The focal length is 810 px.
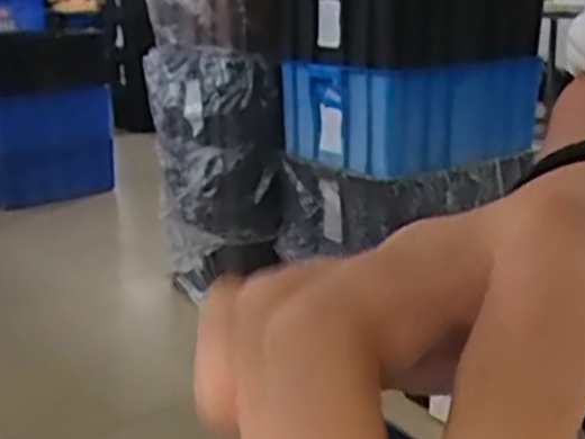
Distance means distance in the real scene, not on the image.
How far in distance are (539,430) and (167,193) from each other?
6.655 ft

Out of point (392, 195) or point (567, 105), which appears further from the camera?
point (392, 195)

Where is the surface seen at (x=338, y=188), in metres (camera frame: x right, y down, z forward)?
(0.101, -0.069, 1.807)

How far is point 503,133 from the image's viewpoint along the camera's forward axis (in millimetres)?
1869

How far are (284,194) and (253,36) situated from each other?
0.380m

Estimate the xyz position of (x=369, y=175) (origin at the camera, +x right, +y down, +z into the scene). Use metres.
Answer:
(0.164, -0.095, 1.739)

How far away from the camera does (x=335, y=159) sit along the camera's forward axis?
1.795m

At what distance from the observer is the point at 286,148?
1901 millimetres

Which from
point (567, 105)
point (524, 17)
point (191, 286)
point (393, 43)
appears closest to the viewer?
point (567, 105)

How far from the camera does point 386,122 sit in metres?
1.687

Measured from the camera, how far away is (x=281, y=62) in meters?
1.829

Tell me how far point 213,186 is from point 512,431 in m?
1.843

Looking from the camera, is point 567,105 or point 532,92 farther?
point 532,92

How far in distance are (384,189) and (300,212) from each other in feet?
0.777

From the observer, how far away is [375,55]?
162.8cm

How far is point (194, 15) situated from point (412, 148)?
609 mm

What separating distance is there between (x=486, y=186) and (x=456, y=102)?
217mm

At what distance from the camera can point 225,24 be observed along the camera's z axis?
6.163 feet

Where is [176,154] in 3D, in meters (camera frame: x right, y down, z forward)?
(-0.292, -0.162, 2.023)

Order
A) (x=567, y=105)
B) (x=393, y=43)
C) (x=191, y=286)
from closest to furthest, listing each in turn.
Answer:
(x=567, y=105), (x=393, y=43), (x=191, y=286)

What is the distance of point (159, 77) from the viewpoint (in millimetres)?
1979

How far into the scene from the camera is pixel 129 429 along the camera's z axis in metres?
1.469
